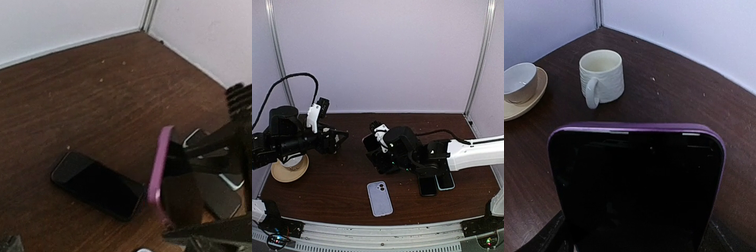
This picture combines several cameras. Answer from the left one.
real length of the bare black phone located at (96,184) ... 15.1 cm
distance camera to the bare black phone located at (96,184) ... 42.7 cm
